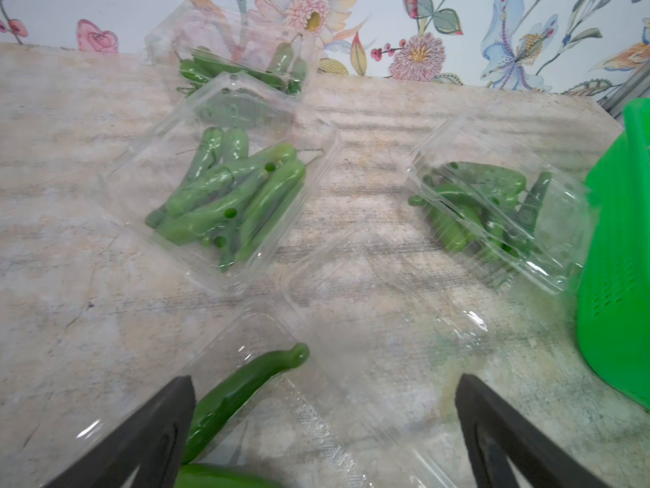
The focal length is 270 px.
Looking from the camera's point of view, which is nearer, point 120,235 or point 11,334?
point 11,334

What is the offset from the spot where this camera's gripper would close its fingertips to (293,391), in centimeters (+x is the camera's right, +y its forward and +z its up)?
(-2.4, 10.4, -5.1)

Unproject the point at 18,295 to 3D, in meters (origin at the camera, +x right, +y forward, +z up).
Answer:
(-0.223, 0.201, -0.034)

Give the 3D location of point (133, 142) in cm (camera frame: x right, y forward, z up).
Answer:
(-20.4, 29.0, 10.2)

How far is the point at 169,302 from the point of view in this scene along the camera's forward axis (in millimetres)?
217

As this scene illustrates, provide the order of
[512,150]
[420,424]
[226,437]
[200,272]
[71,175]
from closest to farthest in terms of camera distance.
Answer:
[226,437], [420,424], [200,272], [71,175], [512,150]

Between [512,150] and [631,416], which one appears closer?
[631,416]

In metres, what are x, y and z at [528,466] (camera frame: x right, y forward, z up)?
(0.048, 0.065, -0.049)

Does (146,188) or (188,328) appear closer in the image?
(188,328)

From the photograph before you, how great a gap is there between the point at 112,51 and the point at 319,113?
0.919 ft

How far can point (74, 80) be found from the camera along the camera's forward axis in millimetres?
319

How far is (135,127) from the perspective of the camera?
30.0 centimetres

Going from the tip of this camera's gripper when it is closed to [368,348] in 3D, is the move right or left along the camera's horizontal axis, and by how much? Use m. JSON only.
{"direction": "right", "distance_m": 0.034}

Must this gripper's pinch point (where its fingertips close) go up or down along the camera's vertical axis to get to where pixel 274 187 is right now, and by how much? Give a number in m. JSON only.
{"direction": "up", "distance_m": 0.093}

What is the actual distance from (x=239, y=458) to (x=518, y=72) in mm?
648

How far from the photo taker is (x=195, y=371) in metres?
0.20

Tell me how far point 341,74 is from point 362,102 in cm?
6.9

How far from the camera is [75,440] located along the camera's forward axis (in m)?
0.17

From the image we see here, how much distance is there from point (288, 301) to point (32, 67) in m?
0.40

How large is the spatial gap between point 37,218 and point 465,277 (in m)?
0.39

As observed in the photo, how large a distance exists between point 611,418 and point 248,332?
1.006ft

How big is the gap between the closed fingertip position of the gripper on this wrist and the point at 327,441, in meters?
0.12

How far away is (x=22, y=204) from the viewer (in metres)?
0.23

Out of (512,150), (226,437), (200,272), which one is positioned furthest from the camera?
(512,150)

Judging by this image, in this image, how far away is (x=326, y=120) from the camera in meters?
0.36

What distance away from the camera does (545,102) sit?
0.50 metres

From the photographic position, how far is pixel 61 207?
24.0 cm
